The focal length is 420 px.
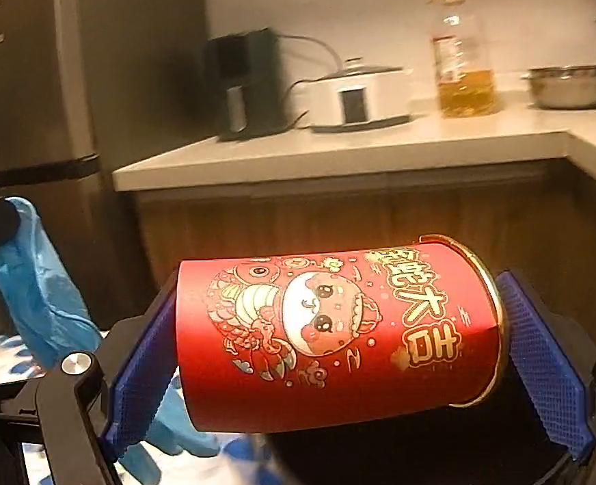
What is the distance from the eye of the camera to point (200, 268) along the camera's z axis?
0.360 feet

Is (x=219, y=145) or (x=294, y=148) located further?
(x=219, y=145)

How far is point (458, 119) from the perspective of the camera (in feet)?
2.979

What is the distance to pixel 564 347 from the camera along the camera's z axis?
2.96 inches

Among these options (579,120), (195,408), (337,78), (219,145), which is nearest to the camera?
(195,408)

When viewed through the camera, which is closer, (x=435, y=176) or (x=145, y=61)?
(x=435, y=176)

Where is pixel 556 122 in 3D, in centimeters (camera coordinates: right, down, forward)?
(50.6, -22.0, 69.1)

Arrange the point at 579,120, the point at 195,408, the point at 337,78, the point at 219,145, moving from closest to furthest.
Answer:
the point at 195,408, the point at 579,120, the point at 337,78, the point at 219,145

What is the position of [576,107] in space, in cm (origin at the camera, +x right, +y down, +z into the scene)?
(69.3, -31.5, 84.6)

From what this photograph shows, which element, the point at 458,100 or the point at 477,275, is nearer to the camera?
the point at 477,275

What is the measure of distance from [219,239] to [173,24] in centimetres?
69.7

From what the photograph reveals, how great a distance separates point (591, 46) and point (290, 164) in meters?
1.012

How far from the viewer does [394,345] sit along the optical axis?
0.096 metres

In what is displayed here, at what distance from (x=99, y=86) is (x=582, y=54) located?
1.363 meters

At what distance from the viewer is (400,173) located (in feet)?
2.476

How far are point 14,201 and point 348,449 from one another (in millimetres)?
351

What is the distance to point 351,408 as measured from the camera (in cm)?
9.9

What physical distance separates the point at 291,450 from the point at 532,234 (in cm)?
62.6

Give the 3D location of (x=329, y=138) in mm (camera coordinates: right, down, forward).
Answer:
(69, -227, 905)

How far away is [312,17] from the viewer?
3.921ft

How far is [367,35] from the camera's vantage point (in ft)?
3.818

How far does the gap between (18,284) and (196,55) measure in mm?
1279

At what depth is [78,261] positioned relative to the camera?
94.7cm
